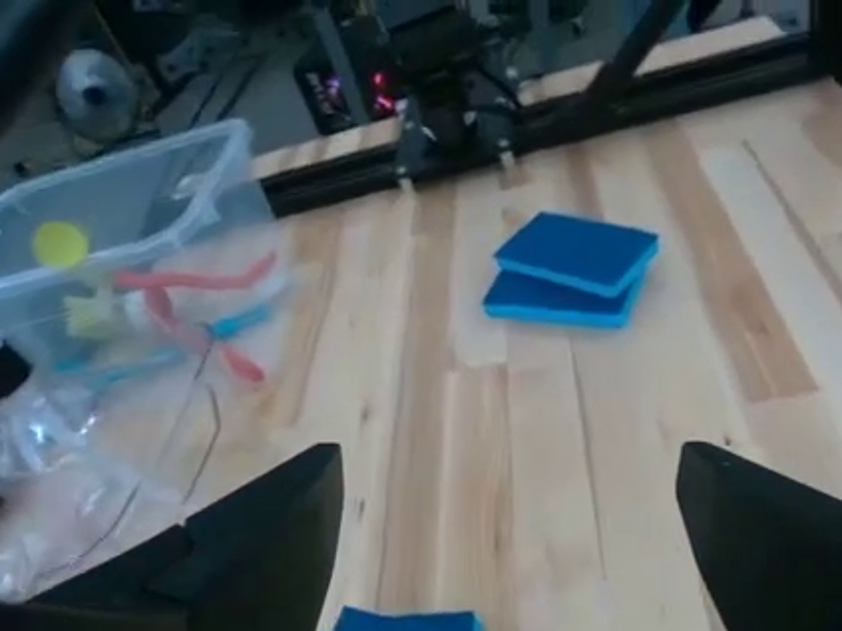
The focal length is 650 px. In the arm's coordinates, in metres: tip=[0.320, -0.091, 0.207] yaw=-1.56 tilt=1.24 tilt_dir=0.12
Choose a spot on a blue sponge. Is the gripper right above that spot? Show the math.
Blue sponge: at (586, 255)
Spot straight below the gripper: below the image
Offset right in the image ≈ 0.032 m
Offset up in the image ≈ 0.335 m
Image right, in the arm's axes = (cos(yaw), sin(yaw)) = (cos(-1.56), sin(-1.56)) = (0.011, -1.000)
Image up, in the arm's axes = (-sin(yaw), cos(yaw)) = (1.000, 0.011)
Move = offset right * image right + offset up * image up = 0.032 * (0.011, -1.000) + 0.335 * (1.000, 0.011) = (0.335, -0.028) m
New position = tip + move = (0.320, -0.091) + (0.335, -0.028) = (0.655, -0.119) m
Distance to move = sqrt(0.335^2 + (-0.028)^2) = 0.336 m
Lined up (within 0.02 m)? 0.336 >= 0.02, so no
